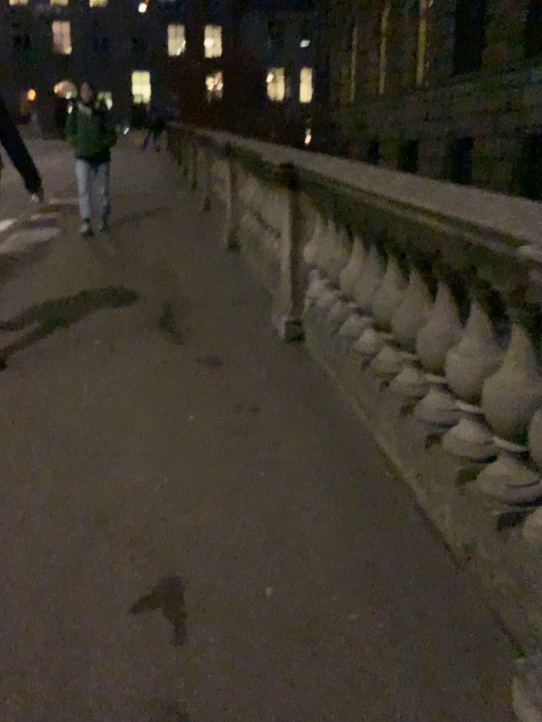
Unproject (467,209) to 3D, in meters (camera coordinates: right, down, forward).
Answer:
(0.52, -0.40, 1.82)

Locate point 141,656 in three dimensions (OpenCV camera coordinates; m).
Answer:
(-0.34, 0.76, 1.85)

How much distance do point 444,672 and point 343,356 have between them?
1.85m

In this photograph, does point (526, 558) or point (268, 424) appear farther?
point (268, 424)

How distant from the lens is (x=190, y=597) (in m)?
2.05

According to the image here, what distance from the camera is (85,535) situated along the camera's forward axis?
7.80ft

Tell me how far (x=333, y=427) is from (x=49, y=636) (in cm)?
150

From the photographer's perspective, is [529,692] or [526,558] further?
[526,558]

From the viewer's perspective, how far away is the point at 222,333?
14.5 ft

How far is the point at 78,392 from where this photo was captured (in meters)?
3.59

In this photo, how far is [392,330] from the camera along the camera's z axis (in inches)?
111

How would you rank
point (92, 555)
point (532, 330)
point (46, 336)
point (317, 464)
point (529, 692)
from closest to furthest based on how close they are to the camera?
point (529, 692) < point (532, 330) < point (92, 555) < point (317, 464) < point (46, 336)

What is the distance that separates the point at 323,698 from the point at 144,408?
191cm

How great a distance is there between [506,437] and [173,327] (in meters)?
3.04

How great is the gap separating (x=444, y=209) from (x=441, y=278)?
17.6 inches

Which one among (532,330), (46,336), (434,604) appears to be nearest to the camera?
(532,330)

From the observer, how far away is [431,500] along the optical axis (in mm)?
2318

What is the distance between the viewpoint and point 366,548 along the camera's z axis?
2228mm

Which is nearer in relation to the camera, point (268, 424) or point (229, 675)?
point (229, 675)

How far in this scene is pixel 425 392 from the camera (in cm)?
256

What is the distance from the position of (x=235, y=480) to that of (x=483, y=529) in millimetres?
1014

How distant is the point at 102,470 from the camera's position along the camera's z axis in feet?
9.21

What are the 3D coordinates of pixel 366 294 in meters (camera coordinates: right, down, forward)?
(0.43, -0.30, 3.11)
